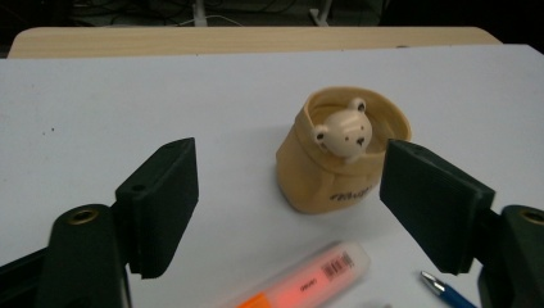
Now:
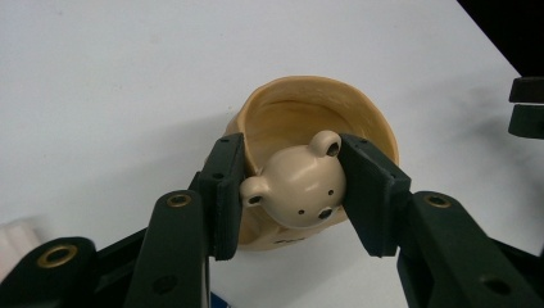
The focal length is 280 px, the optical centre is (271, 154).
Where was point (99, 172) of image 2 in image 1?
[376, 215]
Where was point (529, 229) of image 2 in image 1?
out of view
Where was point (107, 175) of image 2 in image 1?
[381, 217]
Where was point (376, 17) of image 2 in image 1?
[525, 108]
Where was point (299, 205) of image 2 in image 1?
moved
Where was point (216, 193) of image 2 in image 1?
on the gripper
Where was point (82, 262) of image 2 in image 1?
on the gripper
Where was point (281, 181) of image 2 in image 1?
moved
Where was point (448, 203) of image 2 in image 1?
on the gripper
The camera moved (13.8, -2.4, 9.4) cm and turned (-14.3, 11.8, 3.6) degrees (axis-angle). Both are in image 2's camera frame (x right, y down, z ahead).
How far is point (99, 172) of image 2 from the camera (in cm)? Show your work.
Match in image 1: (376, 215)
Lens distortion: small
Corrected for the turn = (376, 215) rotated by (14.3, -11.8, -3.6) degrees = (314, 138)
Parallax in x = 314 − 99 = 215 px
Pixels from centre = 314 − 271 = 43 px
Depth = (focal length × move right − pixels from centre × move ahead) / parallax = (280 × 13.8 − 43 × 9.4) / 215 = (3864 − 404.2) / 215 = 3459.8 / 215 = 16.1 cm
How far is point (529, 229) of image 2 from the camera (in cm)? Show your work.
Match in image 1: out of view, so can't triangulate
Depth ≈ 25.2 cm
